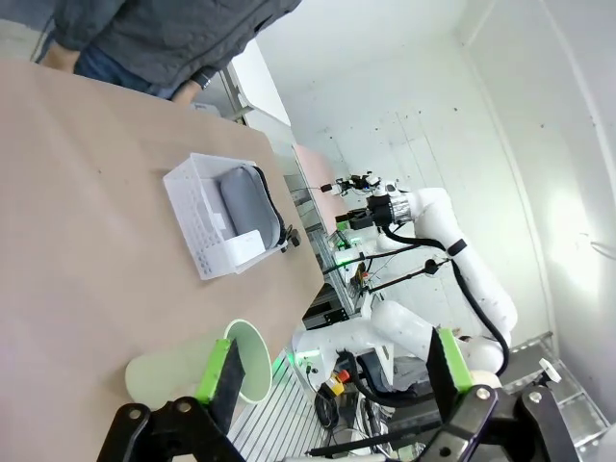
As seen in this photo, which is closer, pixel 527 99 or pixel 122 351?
pixel 122 351

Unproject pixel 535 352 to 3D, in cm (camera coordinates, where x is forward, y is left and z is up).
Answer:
(304.1, -244.3, -124.8)

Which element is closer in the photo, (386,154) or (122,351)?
(122,351)

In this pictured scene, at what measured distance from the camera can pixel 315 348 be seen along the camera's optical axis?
108.0 cm

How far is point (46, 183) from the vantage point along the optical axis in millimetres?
328

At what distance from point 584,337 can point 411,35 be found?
310.7 cm

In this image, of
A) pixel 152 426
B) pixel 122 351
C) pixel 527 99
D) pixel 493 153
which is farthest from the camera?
pixel 493 153

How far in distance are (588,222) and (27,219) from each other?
9.039 feet

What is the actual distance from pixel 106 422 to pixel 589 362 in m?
3.532

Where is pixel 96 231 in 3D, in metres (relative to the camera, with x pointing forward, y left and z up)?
(0.389, 0.269, 0.006)

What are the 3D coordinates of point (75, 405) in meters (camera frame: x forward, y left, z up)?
(0.270, 0.237, -0.173)

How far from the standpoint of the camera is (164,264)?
49.9 centimetres

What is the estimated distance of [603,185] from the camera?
5.114 ft

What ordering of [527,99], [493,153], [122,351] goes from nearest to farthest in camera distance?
[122,351] → [527,99] → [493,153]

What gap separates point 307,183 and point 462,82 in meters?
2.032

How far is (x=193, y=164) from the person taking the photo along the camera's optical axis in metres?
0.541

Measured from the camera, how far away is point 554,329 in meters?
2.973

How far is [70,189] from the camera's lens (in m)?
0.364

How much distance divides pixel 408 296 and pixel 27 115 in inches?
136.57

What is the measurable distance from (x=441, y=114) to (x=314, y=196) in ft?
5.904

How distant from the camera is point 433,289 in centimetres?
332.0

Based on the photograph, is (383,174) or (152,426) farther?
(383,174)

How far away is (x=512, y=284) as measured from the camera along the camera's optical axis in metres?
3.099
